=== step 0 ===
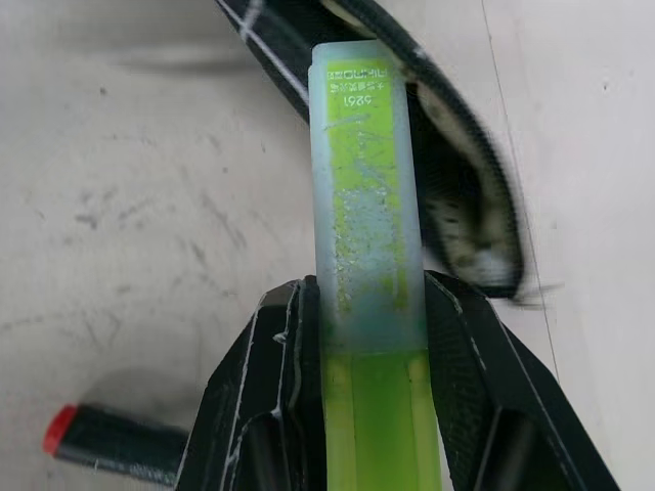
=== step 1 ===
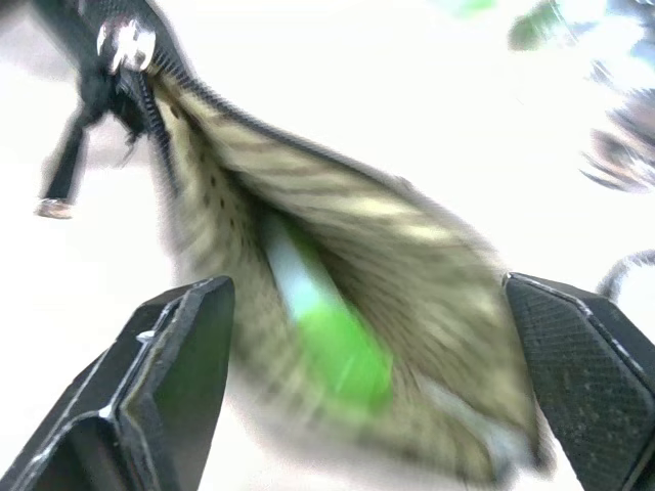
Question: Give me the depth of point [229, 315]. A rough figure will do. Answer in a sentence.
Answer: The camera is 10 centimetres from point [229, 315].

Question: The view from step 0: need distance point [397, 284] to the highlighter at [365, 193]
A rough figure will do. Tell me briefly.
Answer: Estimated: 2 centimetres.

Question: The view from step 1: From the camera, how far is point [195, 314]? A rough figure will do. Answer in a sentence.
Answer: The camera is 7 centimetres from point [195, 314].

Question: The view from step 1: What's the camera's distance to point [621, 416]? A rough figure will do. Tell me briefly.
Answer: Around 6 centimetres.

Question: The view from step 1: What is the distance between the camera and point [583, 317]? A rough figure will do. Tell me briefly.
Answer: About 7 centimetres.

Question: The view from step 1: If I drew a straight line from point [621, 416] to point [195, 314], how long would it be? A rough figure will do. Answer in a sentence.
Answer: It comes to 7 centimetres.

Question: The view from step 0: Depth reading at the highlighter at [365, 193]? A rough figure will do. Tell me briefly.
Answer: About 9 centimetres.

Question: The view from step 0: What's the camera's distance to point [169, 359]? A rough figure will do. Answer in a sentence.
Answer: I'd estimate 15 centimetres.

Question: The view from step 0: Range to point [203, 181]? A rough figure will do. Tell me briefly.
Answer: Roughly 16 centimetres.

